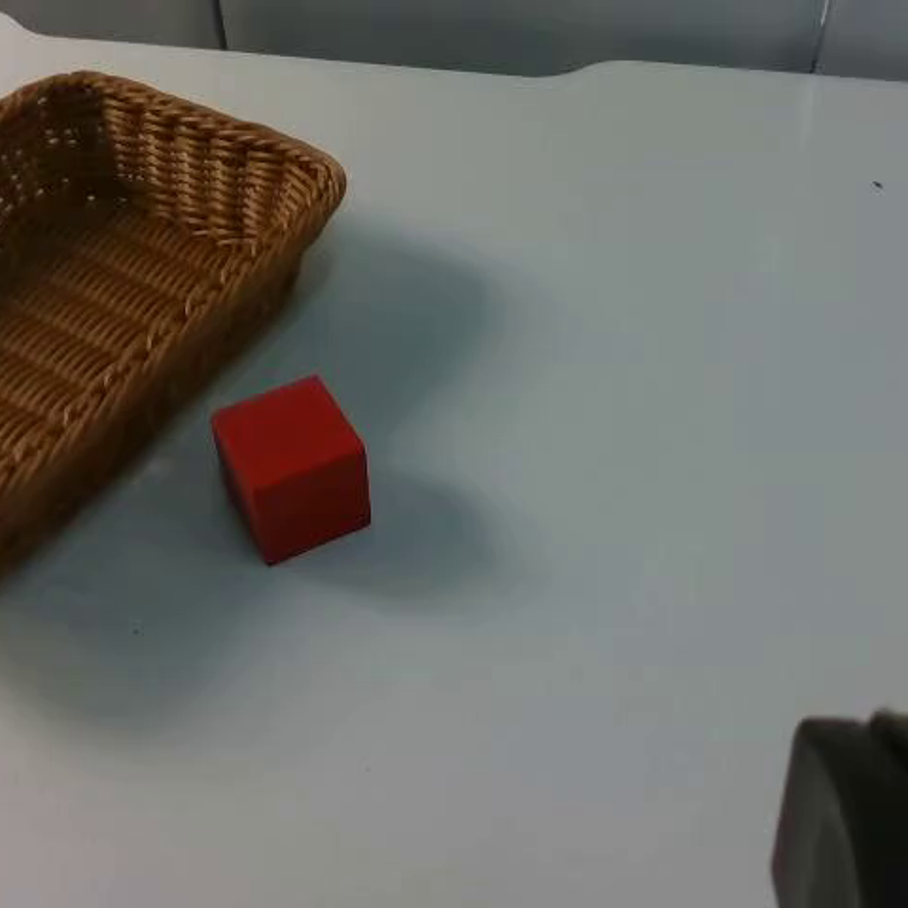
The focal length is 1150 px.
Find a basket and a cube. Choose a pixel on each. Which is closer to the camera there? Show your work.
Basket: pixel (207, 144), depth ≈ 59.9 cm
Cube: pixel (292, 466), depth ≈ 45.5 cm
Comparison: 45.5 < 59.9
Closer to the camera: cube
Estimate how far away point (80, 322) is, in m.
0.586
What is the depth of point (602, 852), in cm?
40.7
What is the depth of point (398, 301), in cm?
60.6
